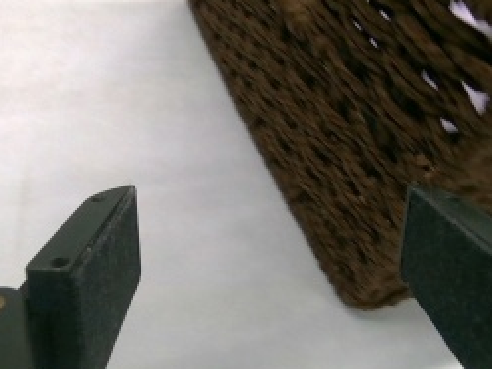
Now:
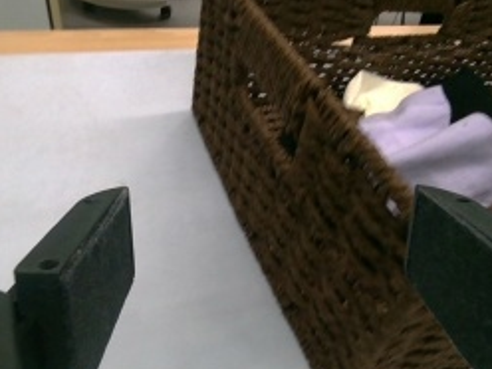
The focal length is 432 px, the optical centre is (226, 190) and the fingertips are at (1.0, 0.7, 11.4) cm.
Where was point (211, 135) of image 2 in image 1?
[208, 18]
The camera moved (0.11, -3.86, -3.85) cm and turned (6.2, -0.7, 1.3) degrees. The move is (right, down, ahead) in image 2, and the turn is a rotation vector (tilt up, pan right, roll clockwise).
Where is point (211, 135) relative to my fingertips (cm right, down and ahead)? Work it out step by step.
Same point in image 1: (208, 18)
Lens distortion: small
Without the rotation = (208, 18) rotated by (-6.2, 0.7, -1.3) degrees = (211, 71)
Disparity in y = 71 - 135 = -64 px
Pixels from centre = 71 - 190 = -119 px
Depth = (focal length * move down - pixels from centre * move ahead) / disparity = (432 * (-3.86) - (-119) * (-3.85)) / (-64) = (-1667.52 - 458.15) / (-64) = -2125.67 / (-64) = 33.2 cm
Right of the camera = (x - centre x) * depth / focal length = (211 - 226) * 33.2 / 432 = -1.2 cm
Down from the camera = (y - centre y) * depth / focal length = (135 - 190) * 33.2 / 432 = -4.2 cm
Offset = (right, down, depth) - fingertips = (-1.2, -4.2, 33.2) - (1.0, 0.7, 11.4) = (-2.2, -4.9, 21.8) cm
Between the fingers? no
